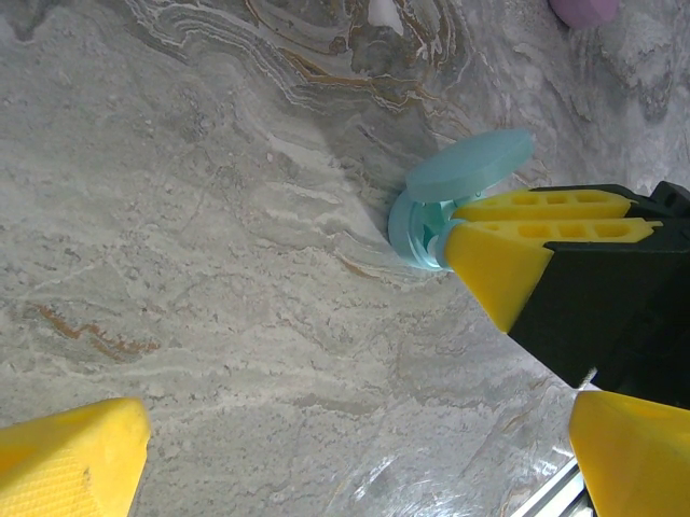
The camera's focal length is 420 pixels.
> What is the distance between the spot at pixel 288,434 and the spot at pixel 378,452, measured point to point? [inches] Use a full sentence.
The estimated distance from the spot at pixel 378,452 to the spot at pixel 288,434 is 2.1 inches.
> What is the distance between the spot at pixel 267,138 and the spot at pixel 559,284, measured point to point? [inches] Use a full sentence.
The estimated distance from the spot at pixel 559,284 to the spot at pixel 267,138 is 4.3 inches.
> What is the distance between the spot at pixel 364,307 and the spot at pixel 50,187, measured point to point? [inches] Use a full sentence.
The estimated distance from the spot at pixel 50,187 to the spot at pixel 364,307 is 4.7 inches.
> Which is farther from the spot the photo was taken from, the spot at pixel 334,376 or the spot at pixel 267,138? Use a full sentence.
Of the spot at pixel 334,376 and the spot at pixel 267,138, the one farther from the camera is the spot at pixel 334,376.
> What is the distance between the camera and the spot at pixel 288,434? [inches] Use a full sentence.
From the viewpoint of this photo, the spot at pixel 288,434 is 6.4 inches away.
